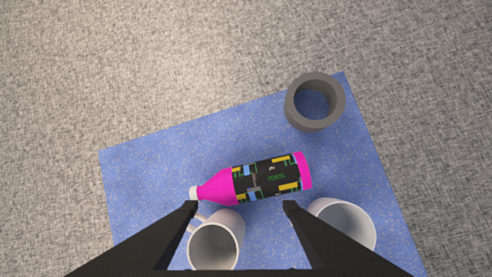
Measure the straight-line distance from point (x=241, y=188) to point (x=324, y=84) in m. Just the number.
0.242
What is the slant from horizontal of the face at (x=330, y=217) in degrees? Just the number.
0
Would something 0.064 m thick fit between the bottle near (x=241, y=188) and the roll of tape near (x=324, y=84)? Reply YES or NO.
NO.
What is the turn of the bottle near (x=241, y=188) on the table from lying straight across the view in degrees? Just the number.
13
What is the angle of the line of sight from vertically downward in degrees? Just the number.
10
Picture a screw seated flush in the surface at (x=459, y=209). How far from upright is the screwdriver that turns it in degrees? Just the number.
0
